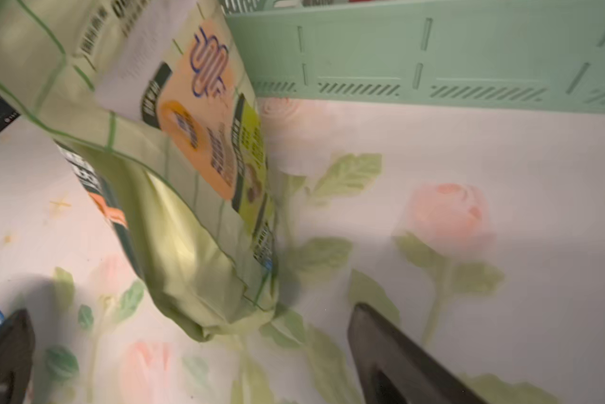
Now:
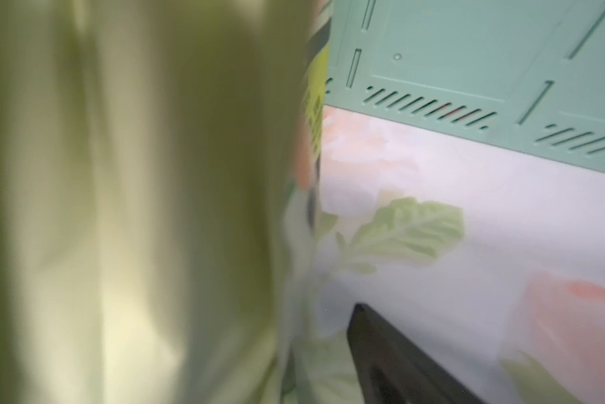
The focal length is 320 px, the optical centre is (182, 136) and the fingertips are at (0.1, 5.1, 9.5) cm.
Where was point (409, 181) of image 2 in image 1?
[350, 141]
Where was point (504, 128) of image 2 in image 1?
[409, 93]
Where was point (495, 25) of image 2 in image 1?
[376, 40]
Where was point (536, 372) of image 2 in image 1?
[410, 238]
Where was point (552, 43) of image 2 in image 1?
[411, 44]
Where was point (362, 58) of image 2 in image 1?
[308, 68]
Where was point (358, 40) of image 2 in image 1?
[301, 58]
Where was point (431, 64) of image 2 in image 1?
[350, 65]
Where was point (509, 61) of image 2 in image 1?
[393, 56]
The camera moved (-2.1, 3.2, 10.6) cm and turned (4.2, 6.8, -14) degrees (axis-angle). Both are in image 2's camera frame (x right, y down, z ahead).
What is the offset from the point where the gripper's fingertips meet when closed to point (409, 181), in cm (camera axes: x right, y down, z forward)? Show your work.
Same point in image 1: (350, 141)
Lens distortion: small
Without the rotation = (350, 141) rotated by (-4.2, -6.8, 14) degrees = (297, 198)
Shift in x = 297 - 409 = -112 px
Pixels from centre = 297 - 182 = 115 px
Depth = (focal length * move right - pixels from centre * move ahead) / shift = (320 * (-2.1) - 115 * 10.6) / (-112) = (-672 - 1219) / (-112) = -1891 / (-112) = 16.9 cm
Right of the camera ~ 12.0 cm
Down from the camera ~ 2.2 cm
From the fingertips = (right, down, depth) - fingertips = (12.0, 2.2, 16.9) - (0.1, 5.1, 9.5) = (11.9, -2.9, 7.4) cm
Is that point where the fingertips would close? no
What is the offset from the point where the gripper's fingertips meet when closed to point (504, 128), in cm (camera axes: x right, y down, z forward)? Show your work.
Same point in image 1: (409, 93)
Lens distortion: small
Without the rotation = (409, 93) rotated by (-4.2, -6.8, 14) degrees = (357, 166)
Shift in x = 357 - 504 = -147 px
Pixels from centre = 357 - 182 = 175 px
Depth = (focal length * move right - pixels from centre * move ahead) / shift = (320 * (-2.1) - 175 * 10.6) / (-147) = (-672 - 1855) / (-147) = -2527 / (-147) = 17.2 cm
Right of the camera = (x - centre x) * depth / focal length = (504 - 182) * 17.2 / 320 = 17.3 cm
Down from the camera = (y - centre y) * depth / focal length = (128 - 136) * 17.2 / 320 = -0.4 cm
From the fingertips = (right, down, depth) - fingertips = (17.3, -0.4, 17.2) - (0.1, 5.1, 9.5) = (17.2, -5.5, 7.7) cm
Is that point where the fingertips would close? no
